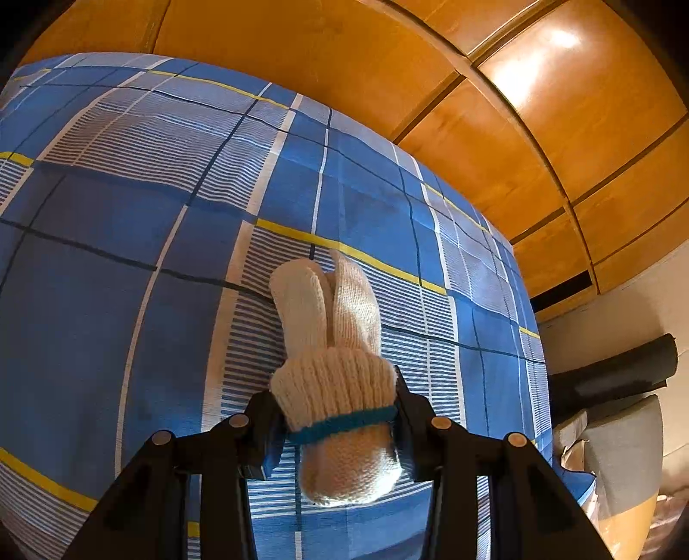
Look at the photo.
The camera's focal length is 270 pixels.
### how far away is pixel (212, 141) from the camera in this shot
Answer in a sentence.
The camera is 14.6 centimetres from pixel (212, 141).

### checking depth order, pixel (127, 370) or pixel (181, 133) nearer the camera? Tell me briefly.
Pixel (127, 370), by the look of it.

### Could you estimate how far pixel (544, 223) is from the camera? Tell me briefly.
43.6 centimetres or so.

### If I'm looking through this camera, how far away is pixel (268, 288)? Tell me briefly.
Roughly 13.1 centimetres.

### How far does pixel (419, 342) lie from the point of view of this shot? Tell me briefly.
Roughly 17.5 centimetres.

### Pixel (402, 291) — depth? Answer in a sentence.
Pixel (402, 291) sits about 18.6 centimetres away.

